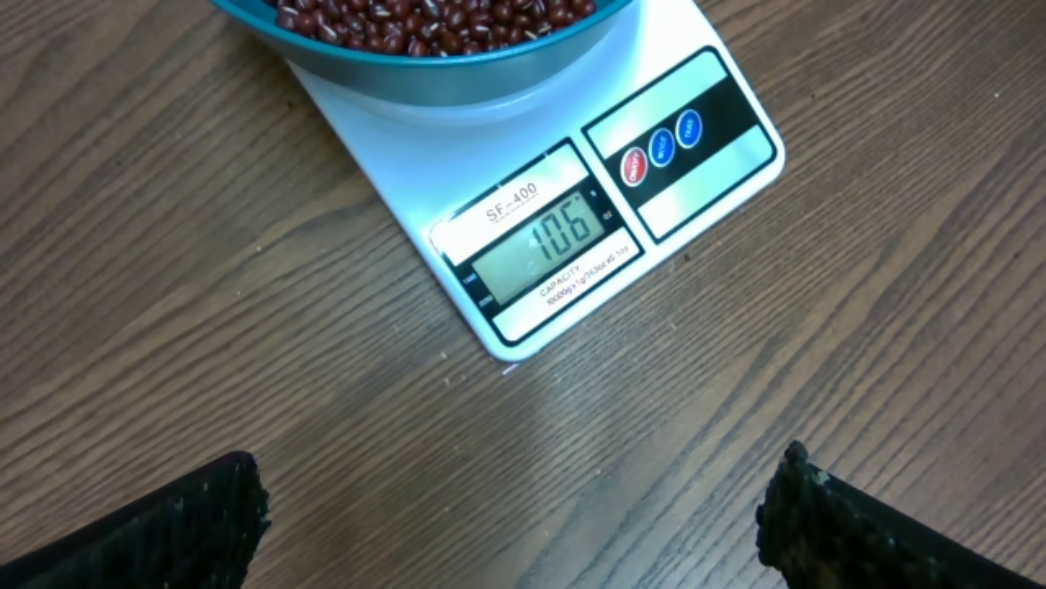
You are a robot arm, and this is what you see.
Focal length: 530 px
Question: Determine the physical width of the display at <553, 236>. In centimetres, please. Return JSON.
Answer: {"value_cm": 2.1}

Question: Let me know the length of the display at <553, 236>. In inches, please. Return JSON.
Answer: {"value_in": 2.0}

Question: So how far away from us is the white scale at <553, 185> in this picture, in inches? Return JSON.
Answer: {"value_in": 8.2}

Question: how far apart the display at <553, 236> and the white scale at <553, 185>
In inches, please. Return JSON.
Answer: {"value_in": 0.8}

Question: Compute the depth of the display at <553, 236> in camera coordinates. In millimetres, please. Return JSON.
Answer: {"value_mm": 209}

